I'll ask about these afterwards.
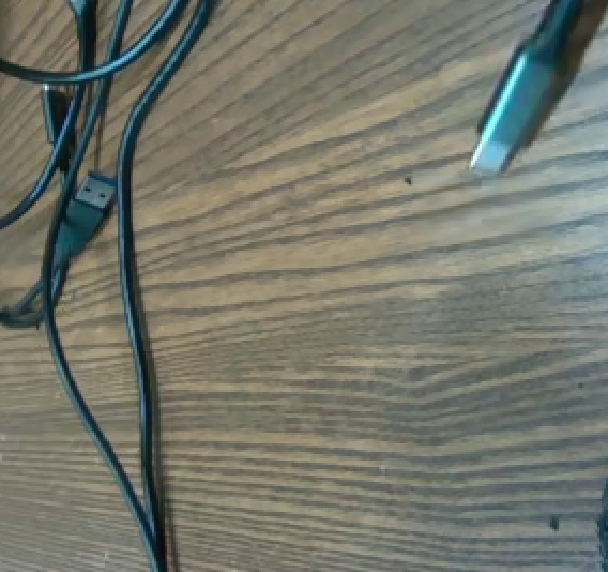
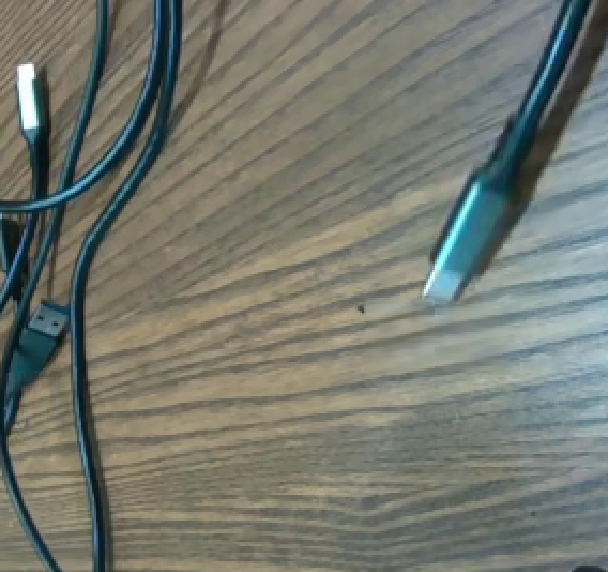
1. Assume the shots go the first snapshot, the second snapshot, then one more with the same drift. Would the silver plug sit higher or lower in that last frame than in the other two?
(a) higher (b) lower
b
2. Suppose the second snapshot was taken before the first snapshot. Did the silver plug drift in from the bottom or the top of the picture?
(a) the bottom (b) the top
a
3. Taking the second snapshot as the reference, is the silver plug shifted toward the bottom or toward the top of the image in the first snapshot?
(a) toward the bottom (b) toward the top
b
